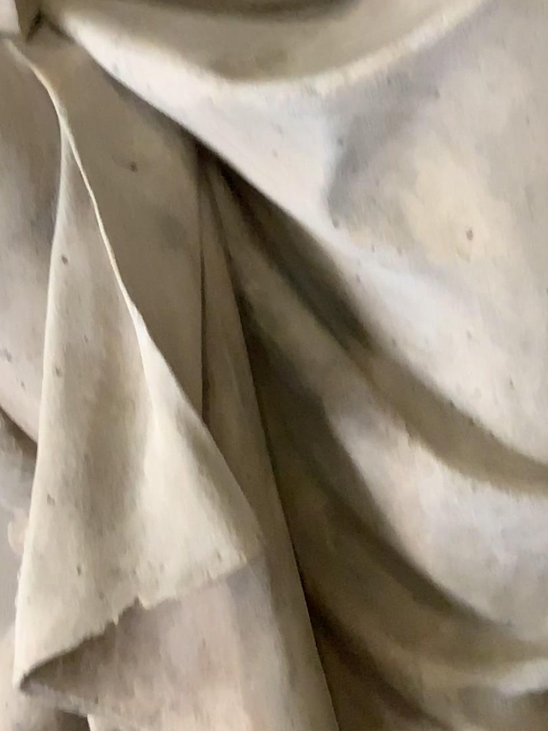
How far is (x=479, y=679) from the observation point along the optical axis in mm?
1213

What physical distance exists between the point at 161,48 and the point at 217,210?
7.1 inches

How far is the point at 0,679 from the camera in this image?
1.65 m

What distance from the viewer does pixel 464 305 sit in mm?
1088

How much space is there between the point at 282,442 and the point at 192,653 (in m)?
0.26

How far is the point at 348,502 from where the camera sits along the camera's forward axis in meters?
1.22

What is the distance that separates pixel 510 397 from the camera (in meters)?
1.11

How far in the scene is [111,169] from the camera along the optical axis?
45.1 inches

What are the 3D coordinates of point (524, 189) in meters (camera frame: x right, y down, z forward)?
(0.24, -0.17, 1.02)

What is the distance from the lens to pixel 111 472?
1.10 meters

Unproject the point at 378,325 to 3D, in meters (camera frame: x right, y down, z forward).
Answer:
(0.11, -0.04, 1.17)

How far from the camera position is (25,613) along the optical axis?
1066 millimetres

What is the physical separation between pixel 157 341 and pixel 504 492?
1.29 feet

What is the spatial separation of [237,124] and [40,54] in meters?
0.29

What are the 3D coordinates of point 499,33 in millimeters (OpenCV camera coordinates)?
(205, -301, 981)

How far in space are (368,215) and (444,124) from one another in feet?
0.39

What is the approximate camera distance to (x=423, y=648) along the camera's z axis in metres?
1.23
